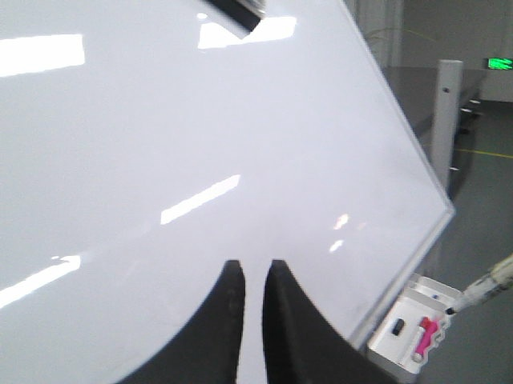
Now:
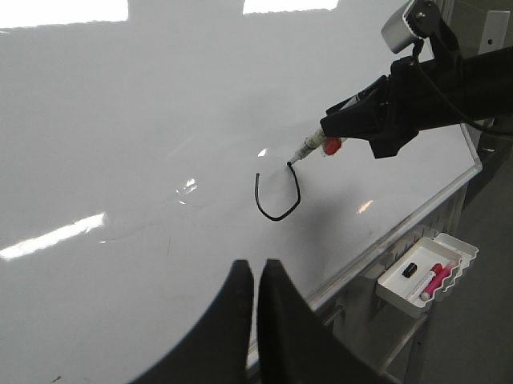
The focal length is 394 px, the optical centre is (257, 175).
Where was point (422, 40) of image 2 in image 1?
moved
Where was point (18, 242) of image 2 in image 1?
out of view
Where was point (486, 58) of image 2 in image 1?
moved
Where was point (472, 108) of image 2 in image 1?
moved
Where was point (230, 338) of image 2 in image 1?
on the gripper
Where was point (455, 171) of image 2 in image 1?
[430, 220]
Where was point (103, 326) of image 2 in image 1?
out of view
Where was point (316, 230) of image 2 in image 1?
hidden
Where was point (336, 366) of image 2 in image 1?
on the gripper
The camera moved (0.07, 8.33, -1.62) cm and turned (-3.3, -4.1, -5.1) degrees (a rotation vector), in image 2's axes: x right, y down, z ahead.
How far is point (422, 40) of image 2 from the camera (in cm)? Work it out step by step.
Match in image 1: it moved, so can't triangulate
Estimated depth ≈ 32.2 cm
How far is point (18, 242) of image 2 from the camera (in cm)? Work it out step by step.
Match in image 1: out of view, so can't triangulate
Estimated depth ≈ 29.0 cm
